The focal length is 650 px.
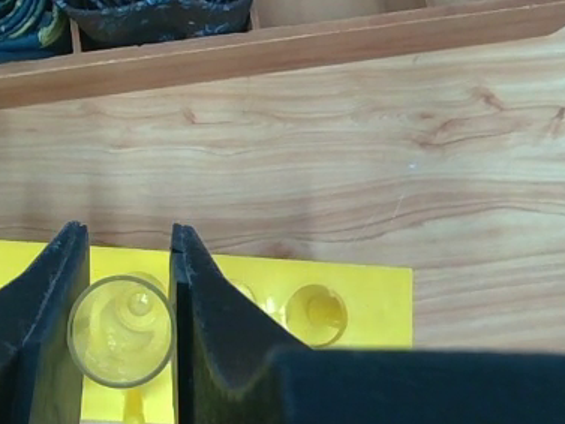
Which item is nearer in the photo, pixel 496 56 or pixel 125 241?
pixel 125 241

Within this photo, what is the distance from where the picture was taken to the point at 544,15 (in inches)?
13.56

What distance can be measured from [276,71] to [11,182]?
150mm

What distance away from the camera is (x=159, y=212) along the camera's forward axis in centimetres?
32.3

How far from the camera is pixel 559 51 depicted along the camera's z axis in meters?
0.381

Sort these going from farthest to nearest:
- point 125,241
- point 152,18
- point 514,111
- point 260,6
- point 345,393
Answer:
point 514,111
point 260,6
point 125,241
point 152,18
point 345,393

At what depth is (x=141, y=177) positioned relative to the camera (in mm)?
323

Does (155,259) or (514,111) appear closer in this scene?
(155,259)

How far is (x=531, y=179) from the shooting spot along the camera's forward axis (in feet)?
1.203

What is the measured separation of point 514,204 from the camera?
0.363 metres

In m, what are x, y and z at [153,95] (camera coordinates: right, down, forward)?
(-0.068, -0.061, 0.330)

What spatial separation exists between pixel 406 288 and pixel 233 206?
11.3 centimetres

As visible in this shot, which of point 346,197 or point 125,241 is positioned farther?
point 346,197

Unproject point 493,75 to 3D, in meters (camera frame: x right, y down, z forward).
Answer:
(0.112, -0.075, 0.371)

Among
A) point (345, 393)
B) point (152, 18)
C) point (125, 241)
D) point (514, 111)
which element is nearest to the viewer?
point (345, 393)

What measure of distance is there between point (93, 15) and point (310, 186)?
0.144m

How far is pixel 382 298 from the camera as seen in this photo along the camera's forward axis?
9.67 inches

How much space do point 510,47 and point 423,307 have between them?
0.497 feet

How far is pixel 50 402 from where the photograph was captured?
0.082 m

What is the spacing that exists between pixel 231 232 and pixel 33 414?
0.259 m

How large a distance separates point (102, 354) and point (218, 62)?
0.725 feet

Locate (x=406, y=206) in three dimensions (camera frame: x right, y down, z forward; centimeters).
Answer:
(6.2, -0.4, 35.1)

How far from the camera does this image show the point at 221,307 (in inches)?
3.77
